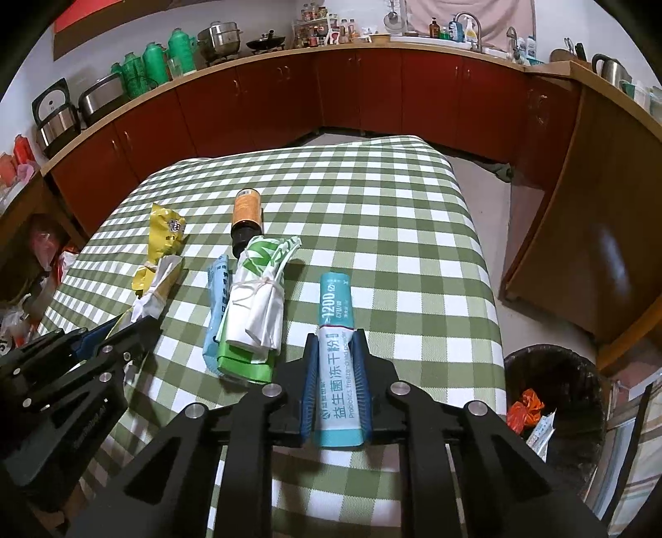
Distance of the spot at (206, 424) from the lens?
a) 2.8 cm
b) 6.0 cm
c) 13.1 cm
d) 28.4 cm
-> b)
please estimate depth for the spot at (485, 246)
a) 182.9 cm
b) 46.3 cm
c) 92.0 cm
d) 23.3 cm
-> c)
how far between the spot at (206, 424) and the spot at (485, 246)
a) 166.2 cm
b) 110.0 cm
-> b)
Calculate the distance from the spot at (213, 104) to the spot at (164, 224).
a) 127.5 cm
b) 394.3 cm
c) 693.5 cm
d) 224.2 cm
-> a)
